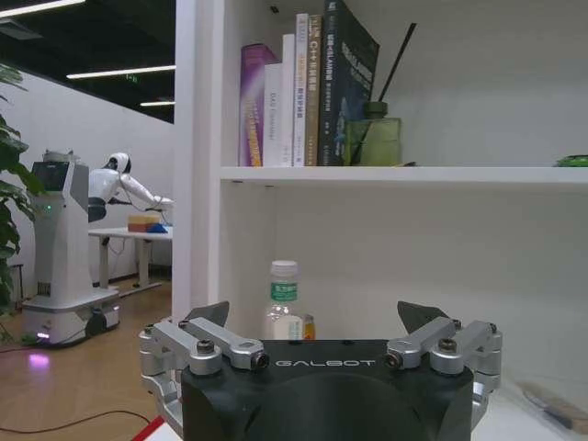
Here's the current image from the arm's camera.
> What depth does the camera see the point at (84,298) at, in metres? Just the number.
2.650
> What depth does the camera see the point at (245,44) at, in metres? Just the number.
0.606
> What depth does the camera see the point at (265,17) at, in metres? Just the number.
0.681
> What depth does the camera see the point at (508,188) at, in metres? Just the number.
0.541
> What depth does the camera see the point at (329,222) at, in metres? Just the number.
0.746
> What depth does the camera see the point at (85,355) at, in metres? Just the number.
2.400
